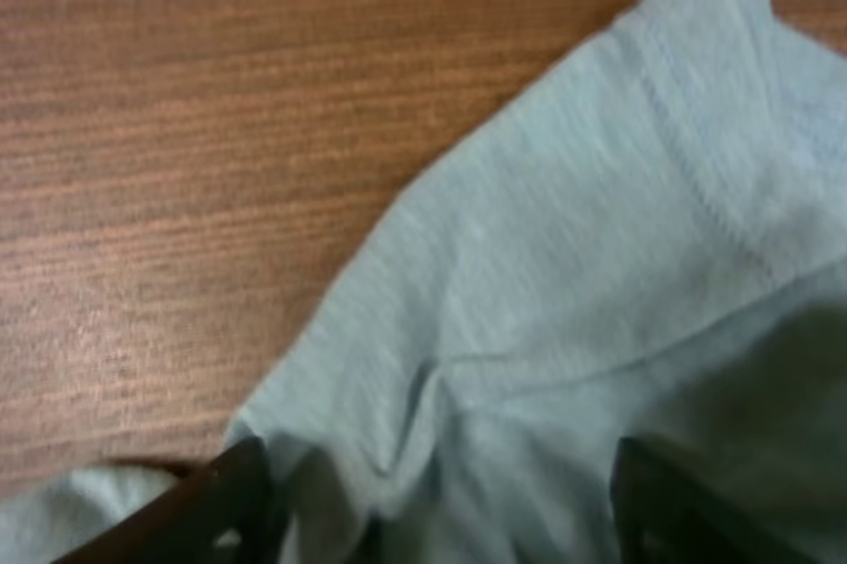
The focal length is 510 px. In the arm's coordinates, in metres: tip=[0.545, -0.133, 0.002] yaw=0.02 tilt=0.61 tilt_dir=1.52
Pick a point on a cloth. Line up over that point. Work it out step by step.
Cloth: at (651, 271)
Where the gripper would land: (437, 456)
Offset right in the image ≈ 0.046 m
Offset up in the image ≈ 0.039 m
Image right, in the arm's axes = (cos(yaw), sin(yaw)) = (cos(0.02), sin(0.02)) = (1.000, 0.020)
Image up, in the arm's axes = (-sin(yaw), cos(yaw)) = (-0.020, 1.000)
Move = offset right × image right + offset up × image up = 0.046 × (1.000, 0.020) + 0.039 × (-0.020, 1.000) = (0.045, 0.040) m
Goal = tip + move = (0.545, -0.133) + (0.045, 0.040) = (0.590, -0.093) m
Distance to move = √(0.045² + 0.040²) = 0.060 m
Already lined up (within 0.02 m)? 0.060 ≥ 0.02, so no
